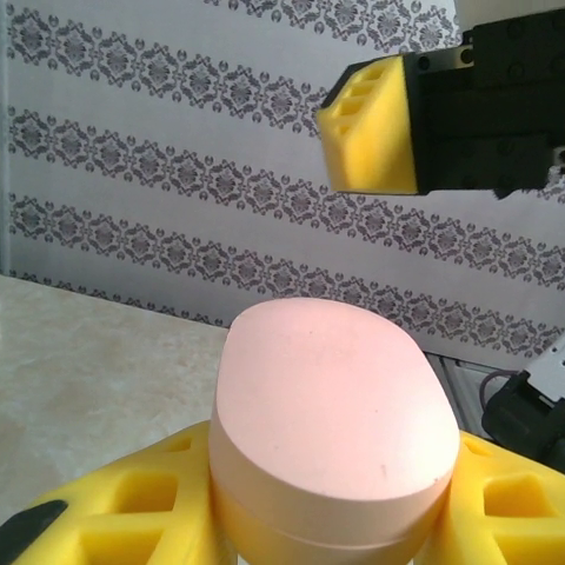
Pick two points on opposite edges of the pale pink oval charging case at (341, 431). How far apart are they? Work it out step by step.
Real span ≈ 3.8 cm
Endpoints: (211, 431), (458, 431)
Apparent span = 458 − 211 = 247 px
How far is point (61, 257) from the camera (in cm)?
76.6
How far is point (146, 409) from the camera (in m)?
0.520
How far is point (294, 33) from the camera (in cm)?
62.8
